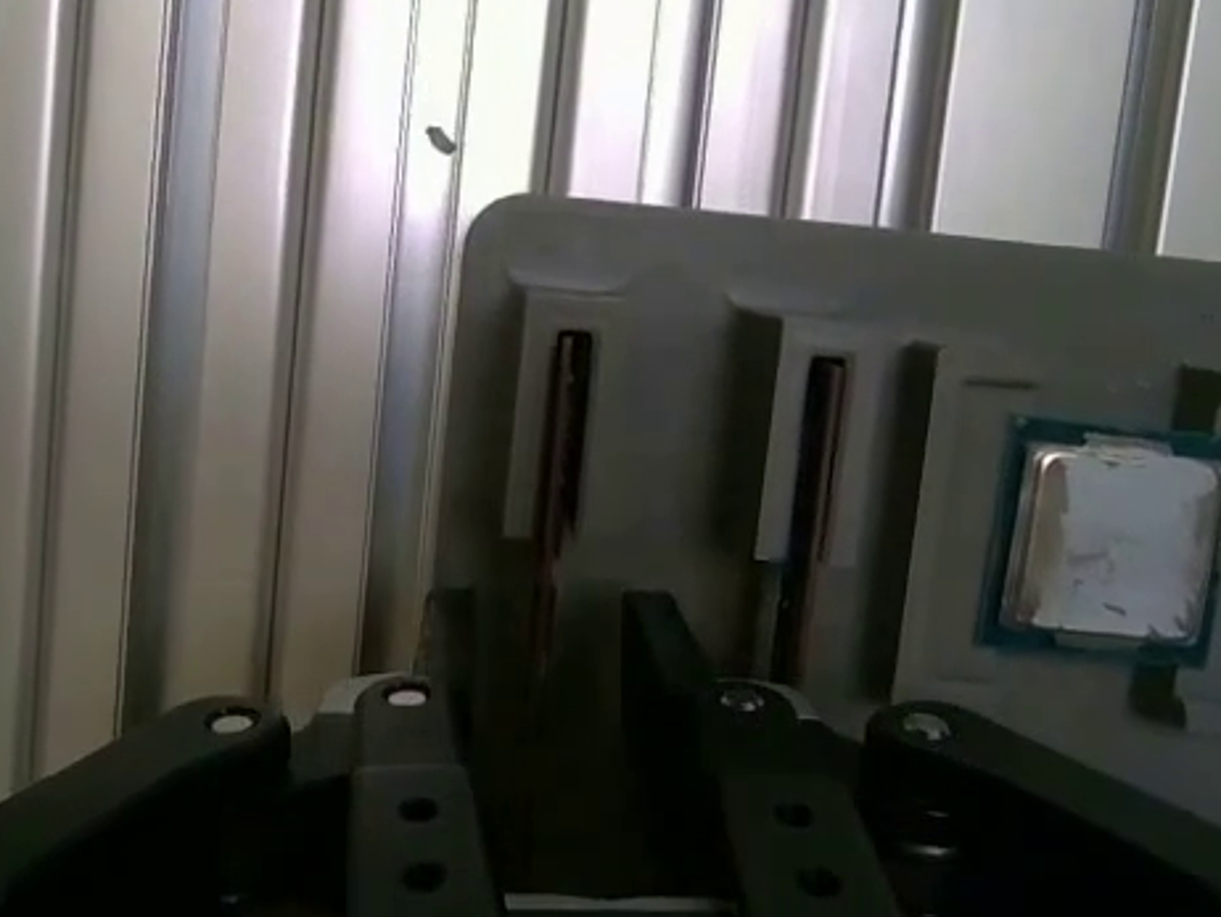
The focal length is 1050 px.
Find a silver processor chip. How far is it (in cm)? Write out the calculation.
Pixel: (1116, 521)
Edges: (1013, 526), (1214, 557)
Span in pixels = sqrt((1214 - 1013)**2 + (557 - 526)**2) = 203 px
Real span ~ 3.2 cm
Depth = focal length * real span / span in pixels = 1050 * 3.2 / 203 = 16.6 cm
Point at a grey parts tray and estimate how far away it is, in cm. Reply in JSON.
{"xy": [741, 416], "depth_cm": 16.5}
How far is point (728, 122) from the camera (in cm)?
17.2
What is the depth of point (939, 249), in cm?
16.6
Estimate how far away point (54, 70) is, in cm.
17.0
